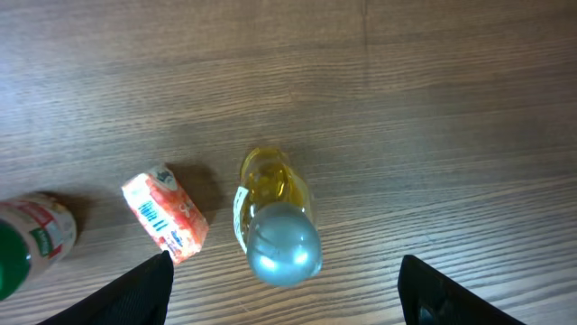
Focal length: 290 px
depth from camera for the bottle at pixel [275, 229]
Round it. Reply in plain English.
12 centimetres from the camera.
